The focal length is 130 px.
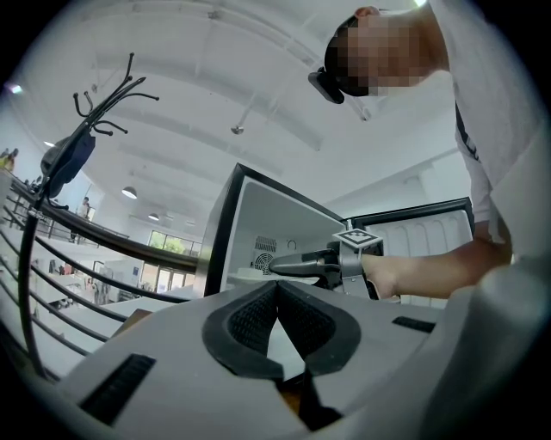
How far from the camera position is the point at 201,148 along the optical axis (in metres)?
3.027

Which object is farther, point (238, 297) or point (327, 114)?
point (327, 114)

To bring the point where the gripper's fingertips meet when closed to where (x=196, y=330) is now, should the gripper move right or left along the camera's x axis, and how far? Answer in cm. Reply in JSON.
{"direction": "left", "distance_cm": 4.4}

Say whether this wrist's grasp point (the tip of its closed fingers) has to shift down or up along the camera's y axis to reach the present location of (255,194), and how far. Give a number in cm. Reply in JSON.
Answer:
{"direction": "up", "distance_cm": 11.3}

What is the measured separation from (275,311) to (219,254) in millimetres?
129

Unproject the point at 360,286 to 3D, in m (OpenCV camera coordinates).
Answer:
(0.114, 0.092, 0.148)

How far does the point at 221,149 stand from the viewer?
3.188 m

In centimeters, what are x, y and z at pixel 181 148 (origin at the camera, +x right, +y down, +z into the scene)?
(-270.1, -203.0, 292.2)

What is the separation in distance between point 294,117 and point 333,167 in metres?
1.430

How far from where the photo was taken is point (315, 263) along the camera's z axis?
19.9 centimetres

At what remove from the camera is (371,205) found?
2.346 meters

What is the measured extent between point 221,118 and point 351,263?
3.499m

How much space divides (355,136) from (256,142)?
236.1 centimetres

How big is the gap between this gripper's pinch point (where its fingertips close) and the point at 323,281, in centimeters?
13.0

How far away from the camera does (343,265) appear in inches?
6.75

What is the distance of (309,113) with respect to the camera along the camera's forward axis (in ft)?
7.251

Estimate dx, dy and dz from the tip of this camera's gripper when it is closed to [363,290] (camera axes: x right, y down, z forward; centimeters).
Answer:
(10.9, 4.2, 3.3)

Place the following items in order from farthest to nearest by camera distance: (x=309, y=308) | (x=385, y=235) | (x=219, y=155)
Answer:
(x=219, y=155) > (x=385, y=235) > (x=309, y=308)

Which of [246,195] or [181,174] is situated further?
[181,174]

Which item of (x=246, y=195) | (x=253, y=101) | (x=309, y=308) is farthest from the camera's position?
(x=253, y=101)

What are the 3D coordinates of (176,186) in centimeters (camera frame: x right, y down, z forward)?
(-369.7, -121.9, 406.0)

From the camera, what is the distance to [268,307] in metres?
0.090

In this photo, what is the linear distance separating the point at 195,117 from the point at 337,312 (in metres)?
3.809

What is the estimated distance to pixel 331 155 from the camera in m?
2.829

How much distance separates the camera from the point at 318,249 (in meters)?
0.524

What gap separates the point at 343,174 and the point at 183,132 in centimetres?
405.7

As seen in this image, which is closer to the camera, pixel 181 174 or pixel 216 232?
pixel 216 232
